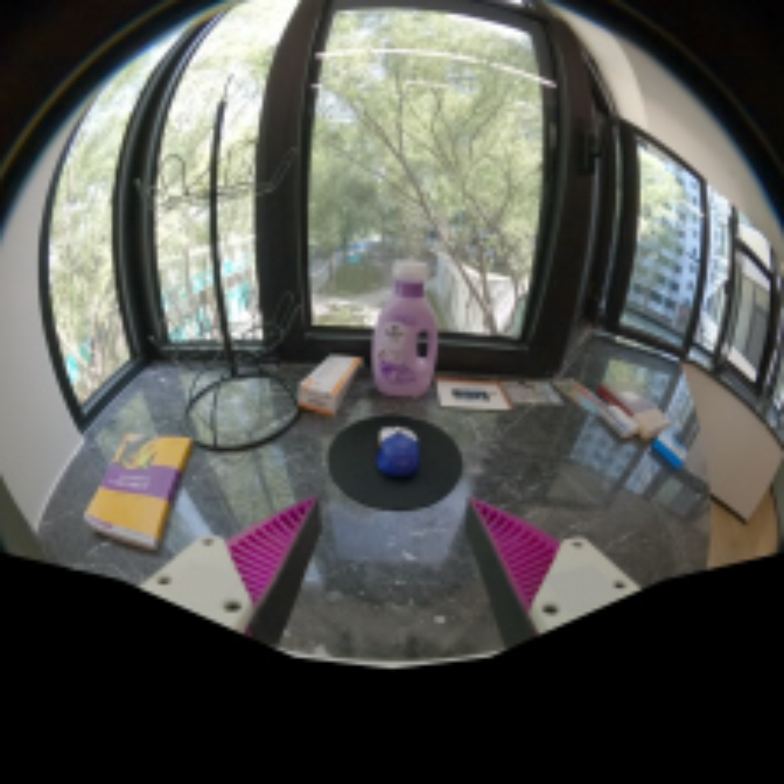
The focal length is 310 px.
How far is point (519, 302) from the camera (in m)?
0.697
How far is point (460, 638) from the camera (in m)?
0.242
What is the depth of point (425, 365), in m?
0.617
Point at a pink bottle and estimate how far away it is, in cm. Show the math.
Location: (397, 369)
Edge pixels: (376, 330), (435, 330)
Apparent span = 435 - 376 = 59 px
Real span ≈ 11.5 cm
Depth = focal length · real span / apparent span = 310 · 11.5 / 59 = 60.4 cm
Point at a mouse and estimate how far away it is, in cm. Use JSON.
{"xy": [397, 446], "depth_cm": 44.1}
